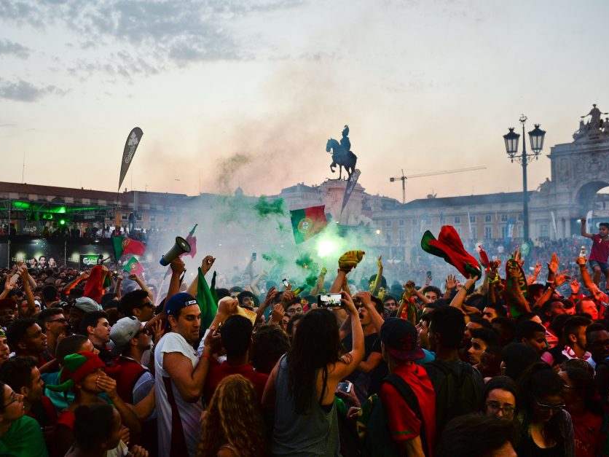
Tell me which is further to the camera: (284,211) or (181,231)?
(181,231)

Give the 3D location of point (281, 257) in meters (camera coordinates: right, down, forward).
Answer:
(-0.84, 1.07, 20.19)

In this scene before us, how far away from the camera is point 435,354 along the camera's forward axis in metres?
4.28

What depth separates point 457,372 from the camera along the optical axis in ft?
12.9

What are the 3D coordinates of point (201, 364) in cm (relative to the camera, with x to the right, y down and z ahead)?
(-73, 97, 395)

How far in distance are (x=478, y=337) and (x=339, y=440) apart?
217cm

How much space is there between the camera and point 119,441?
361 centimetres

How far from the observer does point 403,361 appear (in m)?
3.73

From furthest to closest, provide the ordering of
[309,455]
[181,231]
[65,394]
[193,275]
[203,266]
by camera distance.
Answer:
[181,231] > [193,275] > [203,266] > [65,394] > [309,455]

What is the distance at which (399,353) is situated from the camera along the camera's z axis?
3.72 metres

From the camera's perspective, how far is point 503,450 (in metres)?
2.43

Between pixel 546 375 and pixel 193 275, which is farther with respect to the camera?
pixel 193 275

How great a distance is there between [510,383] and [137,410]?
2.67 meters

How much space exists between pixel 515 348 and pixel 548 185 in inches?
3141

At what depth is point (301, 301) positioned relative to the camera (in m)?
9.47

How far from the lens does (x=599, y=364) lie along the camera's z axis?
458 cm

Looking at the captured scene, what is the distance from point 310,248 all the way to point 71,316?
15828 mm

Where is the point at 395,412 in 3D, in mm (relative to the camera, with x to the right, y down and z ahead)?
(572, 1162, 3464)

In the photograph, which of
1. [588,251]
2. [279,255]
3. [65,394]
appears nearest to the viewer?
[65,394]

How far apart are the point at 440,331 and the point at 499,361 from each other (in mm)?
1140

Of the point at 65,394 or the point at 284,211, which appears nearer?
the point at 65,394

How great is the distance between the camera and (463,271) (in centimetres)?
696

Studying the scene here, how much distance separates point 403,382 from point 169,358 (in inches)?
65.7
